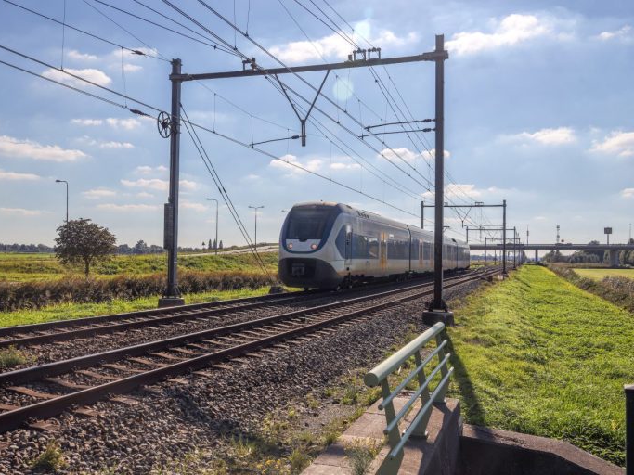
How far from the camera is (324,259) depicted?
2034 cm

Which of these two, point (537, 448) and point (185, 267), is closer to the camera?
point (537, 448)

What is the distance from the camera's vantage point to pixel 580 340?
12.4 m

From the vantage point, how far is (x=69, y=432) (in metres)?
4.91

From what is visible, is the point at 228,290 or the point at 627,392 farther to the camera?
the point at 228,290

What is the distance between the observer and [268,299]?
18.7 meters

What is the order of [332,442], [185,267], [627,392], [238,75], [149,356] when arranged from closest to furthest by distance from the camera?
[627,392], [332,442], [149,356], [238,75], [185,267]

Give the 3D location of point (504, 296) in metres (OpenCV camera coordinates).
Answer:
(7.93, 2.50, 23.22)

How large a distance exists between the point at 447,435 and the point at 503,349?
582 cm

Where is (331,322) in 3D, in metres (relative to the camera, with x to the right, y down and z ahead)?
(0.34, 1.95, 12.50)

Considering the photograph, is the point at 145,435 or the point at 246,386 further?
the point at 246,386

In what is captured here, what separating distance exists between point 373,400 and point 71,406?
3.26m

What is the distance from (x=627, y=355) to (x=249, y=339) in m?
7.42

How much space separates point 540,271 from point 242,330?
217 feet

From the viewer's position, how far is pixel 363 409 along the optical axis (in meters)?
5.88

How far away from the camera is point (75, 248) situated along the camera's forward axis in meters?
31.0

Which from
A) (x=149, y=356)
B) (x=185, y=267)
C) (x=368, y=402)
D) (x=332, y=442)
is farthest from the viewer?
(x=185, y=267)

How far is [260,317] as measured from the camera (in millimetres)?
13399

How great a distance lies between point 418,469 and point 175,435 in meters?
2.42

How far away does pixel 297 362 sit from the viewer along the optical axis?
8347 mm

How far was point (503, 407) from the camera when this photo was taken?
21.2 ft

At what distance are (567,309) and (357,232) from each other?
27.9ft

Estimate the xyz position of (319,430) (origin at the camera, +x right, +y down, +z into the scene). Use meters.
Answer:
(0.03, 1.93, 5.47)
